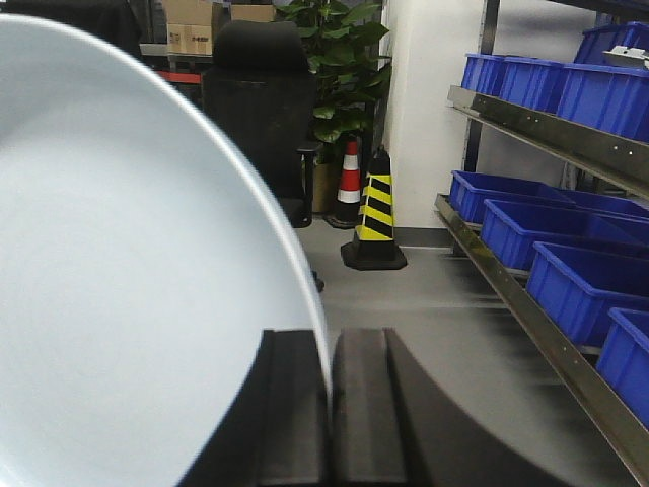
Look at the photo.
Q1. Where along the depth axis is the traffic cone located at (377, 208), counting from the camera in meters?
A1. 2.50 m.

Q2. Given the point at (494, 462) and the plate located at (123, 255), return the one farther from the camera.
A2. The plate located at (123, 255).

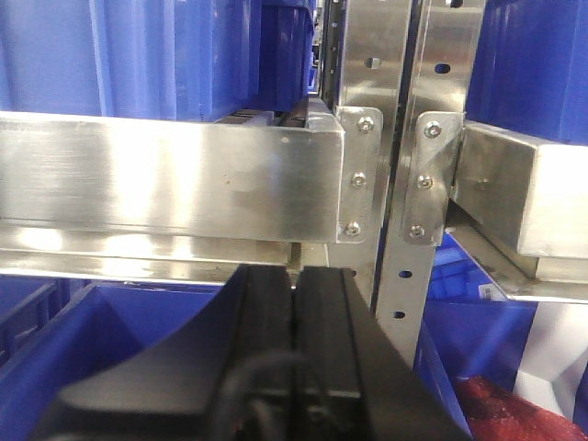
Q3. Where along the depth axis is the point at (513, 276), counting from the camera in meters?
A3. 0.33 m.

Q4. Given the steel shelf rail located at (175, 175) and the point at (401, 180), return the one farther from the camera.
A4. The point at (401, 180).

